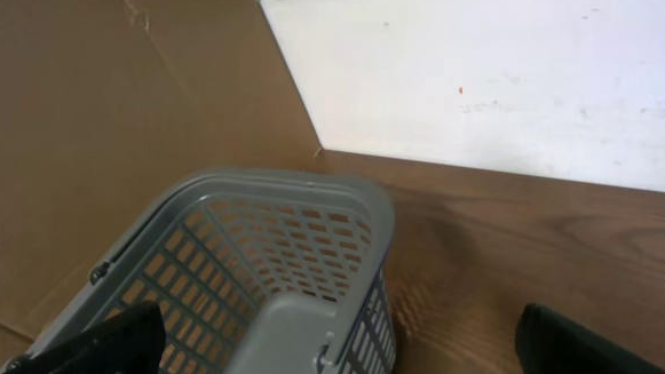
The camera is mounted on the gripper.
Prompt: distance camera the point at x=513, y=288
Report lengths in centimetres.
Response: about 52.4 centimetres

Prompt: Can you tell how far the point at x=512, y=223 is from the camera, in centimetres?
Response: about 59.8 centimetres

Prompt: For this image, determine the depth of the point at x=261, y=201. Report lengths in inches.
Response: about 17.4 inches

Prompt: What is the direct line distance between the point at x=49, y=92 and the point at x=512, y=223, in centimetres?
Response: about 67.4 centimetres

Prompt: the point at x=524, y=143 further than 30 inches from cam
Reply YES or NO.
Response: NO

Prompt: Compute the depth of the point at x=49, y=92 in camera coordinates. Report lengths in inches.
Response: about 17.7 inches

